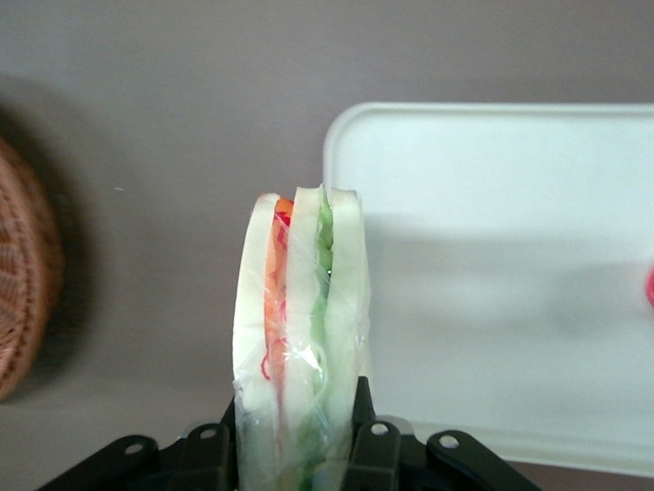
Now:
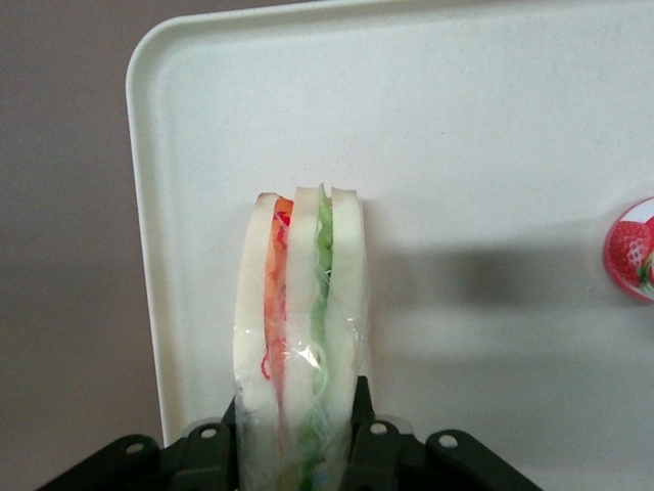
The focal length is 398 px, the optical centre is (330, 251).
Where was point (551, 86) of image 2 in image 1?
[626, 173]
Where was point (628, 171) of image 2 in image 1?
out of view
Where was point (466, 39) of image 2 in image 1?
[573, 137]
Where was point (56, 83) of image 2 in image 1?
[266, 135]
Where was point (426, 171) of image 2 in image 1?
[534, 222]
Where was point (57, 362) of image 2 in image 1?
hidden
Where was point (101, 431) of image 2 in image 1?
hidden
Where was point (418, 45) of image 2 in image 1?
[539, 137]
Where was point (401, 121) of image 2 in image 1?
[520, 187]
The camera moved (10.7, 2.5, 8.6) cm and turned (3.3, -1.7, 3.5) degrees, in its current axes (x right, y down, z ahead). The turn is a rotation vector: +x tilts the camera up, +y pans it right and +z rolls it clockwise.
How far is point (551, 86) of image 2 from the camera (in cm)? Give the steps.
Same point in image 1: (626, 173)
Lens distortion: small
Corrected for the turn = (626, 173) rotated by (-3.3, 1.7, -3.5) degrees = (637, 177)
Parallax in y = 177 - 86 = 91 px
Pixels from centre = 177 - 251 = -74 px
Depth = (focal length * move down - pixels from centre * move ahead) / parallax = (398 * 2.5 - (-74) * 8.6) / 91 = (995 - (-636.4)) / 91 = 1631.4 / 91 = 17.9 cm
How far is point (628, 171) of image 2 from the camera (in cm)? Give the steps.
Same point in image 1: out of view, so can't triangulate
Depth ≈ 18.2 cm
